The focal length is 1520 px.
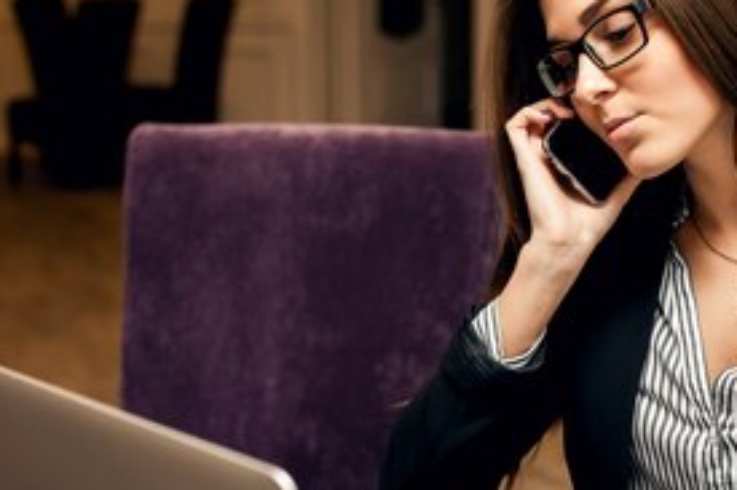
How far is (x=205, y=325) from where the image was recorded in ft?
5.40

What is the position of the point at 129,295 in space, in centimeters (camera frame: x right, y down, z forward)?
(-26, 6, 167)

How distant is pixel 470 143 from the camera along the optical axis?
5.01 feet

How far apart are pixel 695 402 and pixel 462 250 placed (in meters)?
0.34

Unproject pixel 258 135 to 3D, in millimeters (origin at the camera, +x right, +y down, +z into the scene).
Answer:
(-117, -116, 1636)

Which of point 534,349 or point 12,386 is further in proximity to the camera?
point 534,349

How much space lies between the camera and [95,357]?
4.74 m

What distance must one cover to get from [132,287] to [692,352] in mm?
649

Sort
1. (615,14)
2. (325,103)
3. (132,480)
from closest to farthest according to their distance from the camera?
(132,480) → (615,14) → (325,103)

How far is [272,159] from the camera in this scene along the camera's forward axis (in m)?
1.62

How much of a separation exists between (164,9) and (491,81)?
805cm

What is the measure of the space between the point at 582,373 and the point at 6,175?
802cm

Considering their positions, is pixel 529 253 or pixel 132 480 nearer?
pixel 132 480

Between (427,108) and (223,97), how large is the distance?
139 centimetres

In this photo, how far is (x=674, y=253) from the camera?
1355 millimetres

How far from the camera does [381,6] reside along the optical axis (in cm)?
927

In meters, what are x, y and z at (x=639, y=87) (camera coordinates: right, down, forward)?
(0.21, -0.12, 1.18)

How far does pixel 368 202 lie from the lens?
1.58m

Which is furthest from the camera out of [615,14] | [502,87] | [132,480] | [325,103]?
[325,103]

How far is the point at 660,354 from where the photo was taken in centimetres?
132

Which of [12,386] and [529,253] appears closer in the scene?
[12,386]

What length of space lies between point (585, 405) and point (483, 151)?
12.5 inches

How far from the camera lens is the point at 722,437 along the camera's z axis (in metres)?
1.27
